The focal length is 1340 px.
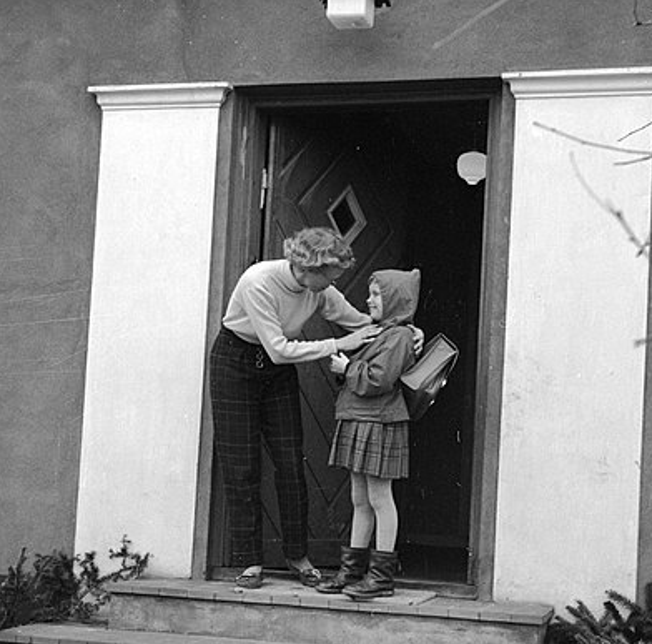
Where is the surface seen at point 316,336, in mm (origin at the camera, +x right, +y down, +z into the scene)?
(-52, 86, 7659)

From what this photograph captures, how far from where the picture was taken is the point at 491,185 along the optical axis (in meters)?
6.85

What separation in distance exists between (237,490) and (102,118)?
219 centimetres

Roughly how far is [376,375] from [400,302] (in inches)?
16.9

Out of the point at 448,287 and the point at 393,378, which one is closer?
the point at 393,378

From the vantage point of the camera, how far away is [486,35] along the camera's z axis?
22.2 ft

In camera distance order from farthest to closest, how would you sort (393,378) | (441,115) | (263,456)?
1. (441,115)
2. (263,456)
3. (393,378)

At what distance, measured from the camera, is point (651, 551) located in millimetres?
6307

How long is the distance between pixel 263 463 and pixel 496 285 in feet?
5.84

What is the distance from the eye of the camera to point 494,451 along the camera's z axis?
261 inches

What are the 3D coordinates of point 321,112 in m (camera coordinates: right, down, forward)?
(-0.02, -1.16, 7.50)

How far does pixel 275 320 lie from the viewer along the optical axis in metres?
6.51

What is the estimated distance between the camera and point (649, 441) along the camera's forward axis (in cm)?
638

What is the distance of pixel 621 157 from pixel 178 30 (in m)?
2.47

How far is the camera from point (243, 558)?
6.71 m

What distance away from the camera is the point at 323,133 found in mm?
7884

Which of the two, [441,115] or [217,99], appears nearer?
[217,99]

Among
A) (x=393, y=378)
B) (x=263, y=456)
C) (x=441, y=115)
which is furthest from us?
(x=441, y=115)

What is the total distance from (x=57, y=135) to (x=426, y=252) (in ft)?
13.4

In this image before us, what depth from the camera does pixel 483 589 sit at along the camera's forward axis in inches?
259

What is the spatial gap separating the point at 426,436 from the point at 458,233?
1656 mm

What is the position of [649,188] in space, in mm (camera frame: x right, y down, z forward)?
(1545, -634, 6458)

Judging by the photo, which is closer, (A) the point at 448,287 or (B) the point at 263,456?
(B) the point at 263,456
